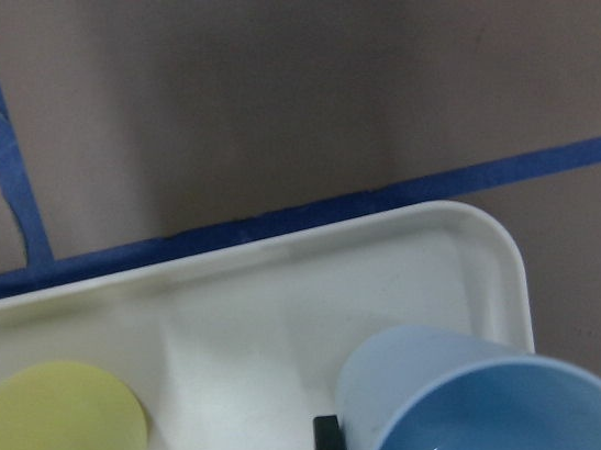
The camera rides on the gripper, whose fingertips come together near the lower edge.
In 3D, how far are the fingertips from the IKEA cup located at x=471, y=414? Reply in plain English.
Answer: That's about 5.8 centimeters.
